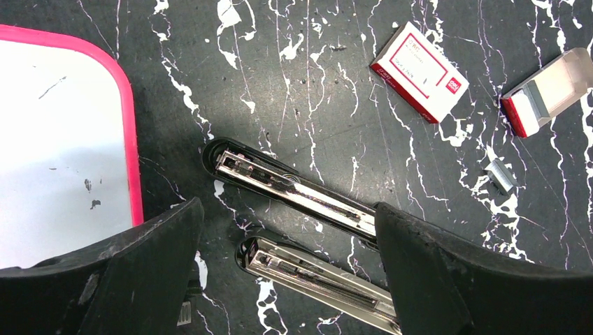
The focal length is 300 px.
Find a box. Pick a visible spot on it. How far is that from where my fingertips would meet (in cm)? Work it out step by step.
Where the fingertips would meet: pixel (286, 206), depth ≈ 14.9 cm
Box: pixel (410, 64), depth ≈ 21.8 cm
Forward = object depth − fingertip depth = 21.8 − 14.9 = 6.9 cm
Right of the fingertips ≈ 8.9 cm
Down from the fingertips ≈ -9.5 cm
Straight-line distance = √(forward² + right² + down²) = √(6.9² + 8.9² + (-9.5)²) = 14.7 cm
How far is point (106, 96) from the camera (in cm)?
14.3
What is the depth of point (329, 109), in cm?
22.3
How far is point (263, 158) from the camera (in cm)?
20.1
